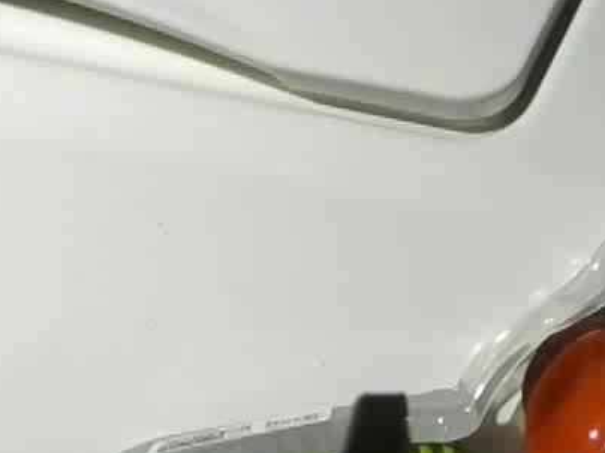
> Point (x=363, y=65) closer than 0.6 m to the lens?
Yes
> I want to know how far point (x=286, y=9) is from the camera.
Approximately 0.420 m
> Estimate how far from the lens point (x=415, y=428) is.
Approximately 0.365 m
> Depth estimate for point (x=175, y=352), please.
Approximately 0.393 m
